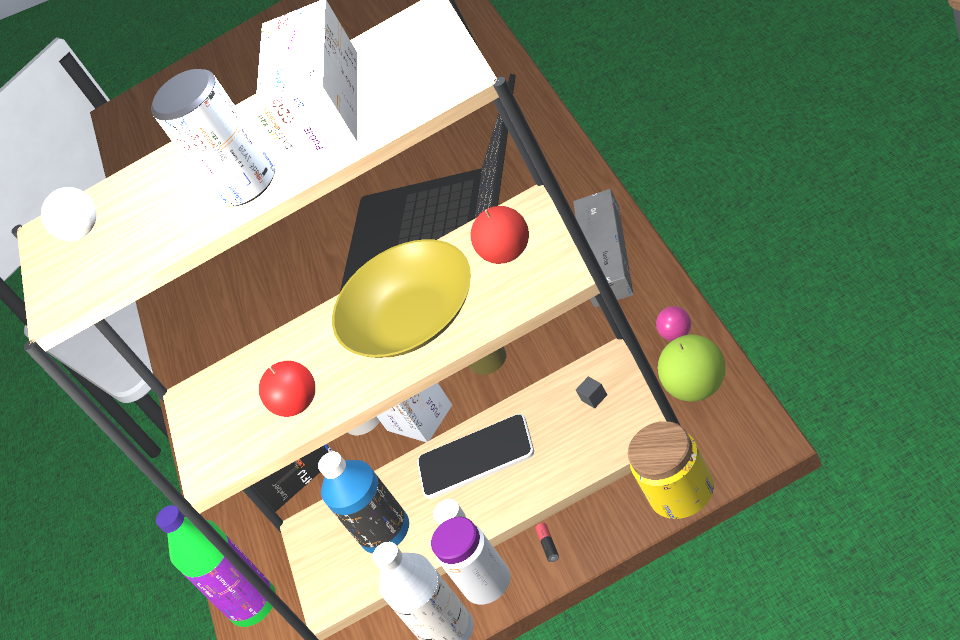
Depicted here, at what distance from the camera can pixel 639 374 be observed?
184.0 cm

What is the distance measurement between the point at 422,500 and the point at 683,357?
0.37 metres

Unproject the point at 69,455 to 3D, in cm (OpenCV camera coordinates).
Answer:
(-92.6, 30.6, 333.9)

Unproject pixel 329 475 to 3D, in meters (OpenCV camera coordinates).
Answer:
(-0.176, 0.182, 1.734)

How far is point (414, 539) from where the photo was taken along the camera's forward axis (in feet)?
5.94

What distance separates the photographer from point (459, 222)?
2.17 metres

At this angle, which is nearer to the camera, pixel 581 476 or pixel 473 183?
pixel 581 476

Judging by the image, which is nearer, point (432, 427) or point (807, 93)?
point (432, 427)

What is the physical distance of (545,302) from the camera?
157.2cm

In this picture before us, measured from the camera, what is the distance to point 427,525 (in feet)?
5.96

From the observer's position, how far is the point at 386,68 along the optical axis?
1456 millimetres

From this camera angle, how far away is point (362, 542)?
180.7cm

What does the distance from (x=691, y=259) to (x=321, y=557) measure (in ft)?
4.40

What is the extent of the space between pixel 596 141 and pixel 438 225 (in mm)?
1207

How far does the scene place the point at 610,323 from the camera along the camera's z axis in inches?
73.59

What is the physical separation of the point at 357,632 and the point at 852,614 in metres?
0.92

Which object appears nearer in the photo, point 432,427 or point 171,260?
point 171,260
